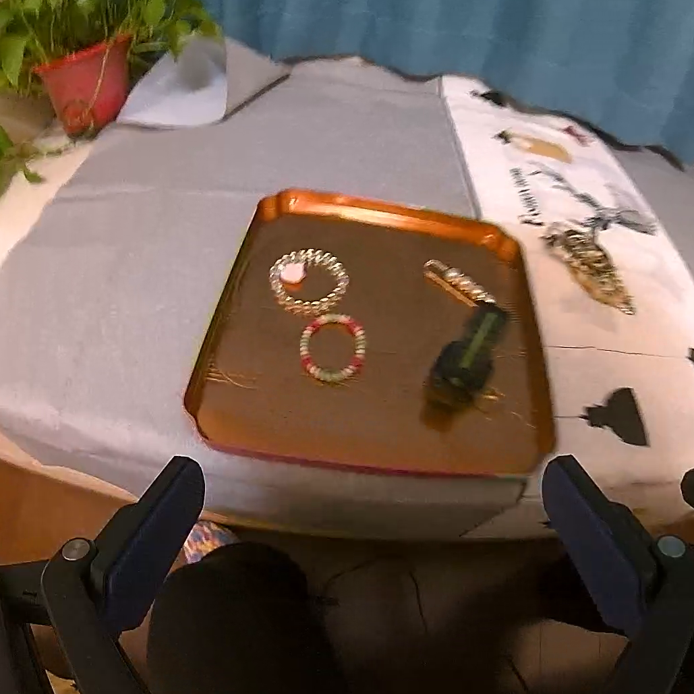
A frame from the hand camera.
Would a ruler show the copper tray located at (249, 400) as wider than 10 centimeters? Yes
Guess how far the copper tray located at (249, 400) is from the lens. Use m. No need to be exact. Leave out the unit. 0.27
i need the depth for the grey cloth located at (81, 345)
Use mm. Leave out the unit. 274
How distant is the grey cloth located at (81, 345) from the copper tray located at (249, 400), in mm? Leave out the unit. 154
